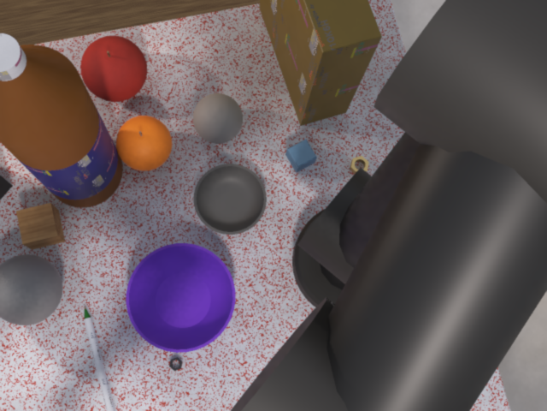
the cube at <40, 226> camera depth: 75.3 cm
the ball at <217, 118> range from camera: 77.4 cm
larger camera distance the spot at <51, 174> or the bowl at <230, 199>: the bowl at <230, 199>
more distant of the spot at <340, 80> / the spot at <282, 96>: the spot at <282, 96>
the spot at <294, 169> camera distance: 82.0 cm
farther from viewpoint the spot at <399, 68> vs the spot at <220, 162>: the spot at <220, 162>
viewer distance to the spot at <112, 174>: 75.9 cm
